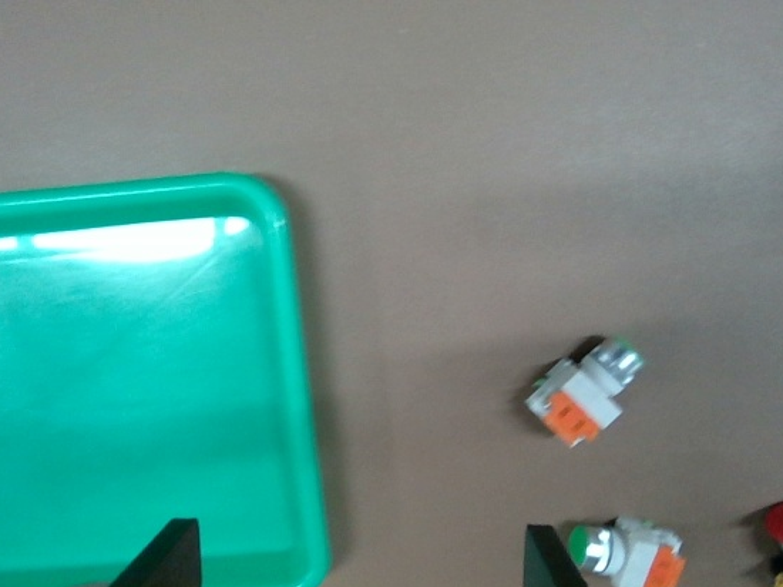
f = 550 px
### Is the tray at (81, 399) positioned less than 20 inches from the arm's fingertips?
yep

